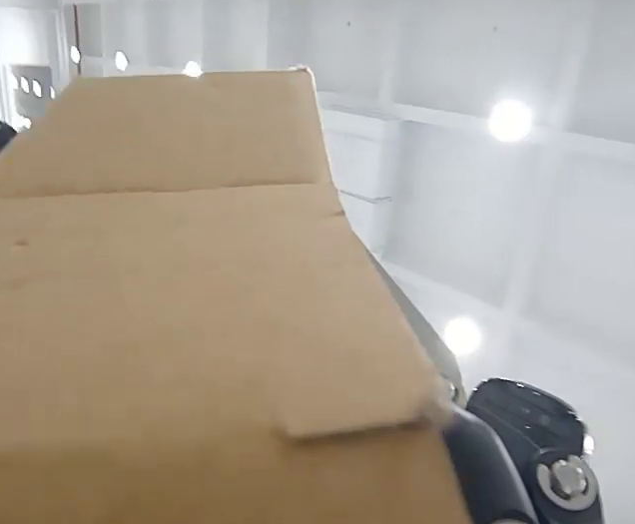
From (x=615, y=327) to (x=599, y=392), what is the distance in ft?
2.24

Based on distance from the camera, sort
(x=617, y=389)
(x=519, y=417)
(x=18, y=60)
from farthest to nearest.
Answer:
(x=18, y=60), (x=617, y=389), (x=519, y=417)

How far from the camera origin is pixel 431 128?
4.97 metres

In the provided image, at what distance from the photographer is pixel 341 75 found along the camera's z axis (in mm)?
5480

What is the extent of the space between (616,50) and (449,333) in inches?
127.42

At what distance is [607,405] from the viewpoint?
172.13 inches

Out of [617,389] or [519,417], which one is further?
[617,389]

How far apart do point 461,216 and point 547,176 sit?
0.96 metres

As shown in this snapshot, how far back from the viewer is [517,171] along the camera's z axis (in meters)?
4.49

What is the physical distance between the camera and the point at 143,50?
292.83 inches

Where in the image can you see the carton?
[60, 399]

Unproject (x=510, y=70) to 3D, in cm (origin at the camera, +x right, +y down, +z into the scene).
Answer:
(180.0, -178.5, 429.2)

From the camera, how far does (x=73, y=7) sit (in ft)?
25.32

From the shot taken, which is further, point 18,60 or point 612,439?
point 18,60

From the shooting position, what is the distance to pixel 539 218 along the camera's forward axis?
446.2cm

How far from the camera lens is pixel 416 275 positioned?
18.277 ft

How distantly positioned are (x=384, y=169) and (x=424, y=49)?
1303 mm

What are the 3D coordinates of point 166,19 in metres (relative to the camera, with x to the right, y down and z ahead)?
(-2.278, -3.640, 6.996)
